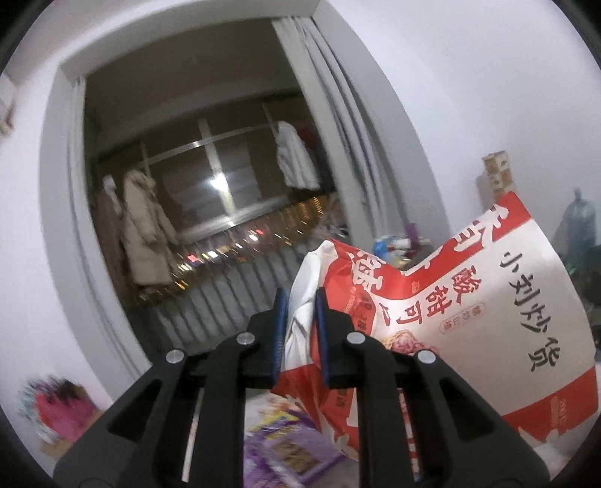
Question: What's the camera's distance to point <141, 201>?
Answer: 152 cm

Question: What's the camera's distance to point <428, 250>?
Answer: 122 cm

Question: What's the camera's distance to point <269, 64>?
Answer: 231 cm

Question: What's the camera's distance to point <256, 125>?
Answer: 256 cm

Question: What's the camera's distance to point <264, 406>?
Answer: 39 cm

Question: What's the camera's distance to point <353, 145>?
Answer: 143 cm

